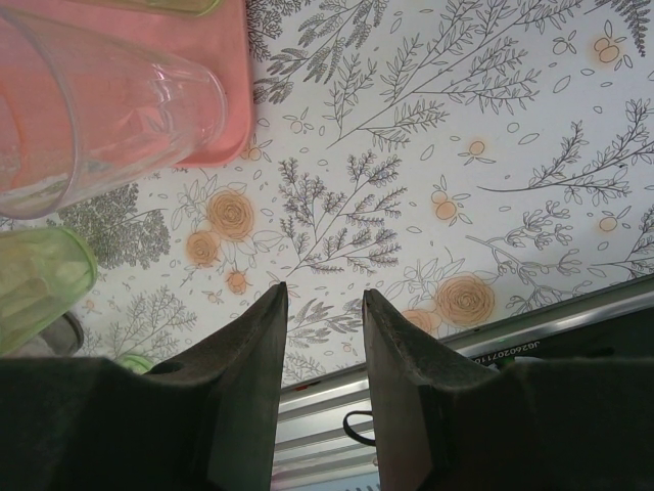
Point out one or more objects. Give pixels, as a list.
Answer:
- clear glass (103, 114)

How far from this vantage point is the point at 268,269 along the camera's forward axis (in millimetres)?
312

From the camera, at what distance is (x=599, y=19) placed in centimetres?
20.7

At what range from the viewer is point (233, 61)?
0.857 ft

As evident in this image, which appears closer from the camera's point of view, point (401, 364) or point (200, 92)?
point (401, 364)

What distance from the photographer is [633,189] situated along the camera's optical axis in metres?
0.228

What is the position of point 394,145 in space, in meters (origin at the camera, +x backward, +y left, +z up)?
(-0.256, -0.042, 0.062)

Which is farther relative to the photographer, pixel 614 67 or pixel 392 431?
pixel 614 67

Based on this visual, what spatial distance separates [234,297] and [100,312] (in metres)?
0.149

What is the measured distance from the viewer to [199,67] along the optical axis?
0.254m

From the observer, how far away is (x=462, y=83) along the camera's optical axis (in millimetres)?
234

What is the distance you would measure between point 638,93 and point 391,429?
235mm

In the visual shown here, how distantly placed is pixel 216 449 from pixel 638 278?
0.275 meters

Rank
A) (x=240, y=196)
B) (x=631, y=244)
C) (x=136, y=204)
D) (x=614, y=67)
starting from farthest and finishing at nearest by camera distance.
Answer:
(x=136, y=204), (x=240, y=196), (x=631, y=244), (x=614, y=67)

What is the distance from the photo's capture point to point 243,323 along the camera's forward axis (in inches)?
4.09

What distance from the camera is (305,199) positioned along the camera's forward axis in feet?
0.934

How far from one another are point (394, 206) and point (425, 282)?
0.192 ft

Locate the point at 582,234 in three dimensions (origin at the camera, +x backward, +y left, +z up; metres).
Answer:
(-0.243, -0.155, 0.006)
